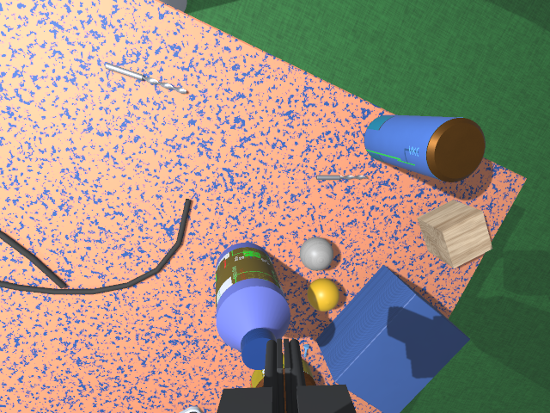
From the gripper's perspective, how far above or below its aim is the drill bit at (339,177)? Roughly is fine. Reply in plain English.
The gripper's vertical error to the drill bit at (339,177), expressed in its own frame, is 4 inches up.

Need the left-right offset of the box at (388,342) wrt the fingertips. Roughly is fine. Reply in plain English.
I need to move sideways to line up with the box at (388,342), and the move is 5 inches right.

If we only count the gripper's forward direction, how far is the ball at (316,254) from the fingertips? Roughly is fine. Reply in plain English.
The forward offset of the ball at (316,254) from the gripper's fingertips along the tool axis is 10 inches.

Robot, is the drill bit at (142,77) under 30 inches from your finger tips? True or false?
True.

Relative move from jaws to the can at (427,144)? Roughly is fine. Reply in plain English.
Expressed in the hand's own frame, the displacement to the can at (427,144) is 5 inches right, 5 inches up and 5 inches forward.

